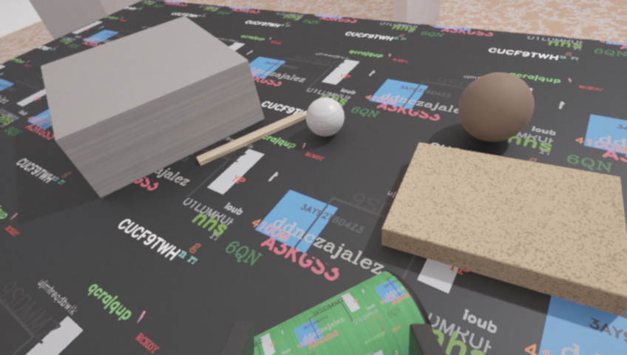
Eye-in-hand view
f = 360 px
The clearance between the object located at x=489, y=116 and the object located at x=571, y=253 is 2.6 centimeters.
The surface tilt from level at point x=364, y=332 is 22°.
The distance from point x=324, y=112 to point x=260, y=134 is 8.9 centimeters.
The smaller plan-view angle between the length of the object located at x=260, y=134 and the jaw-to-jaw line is 31°.
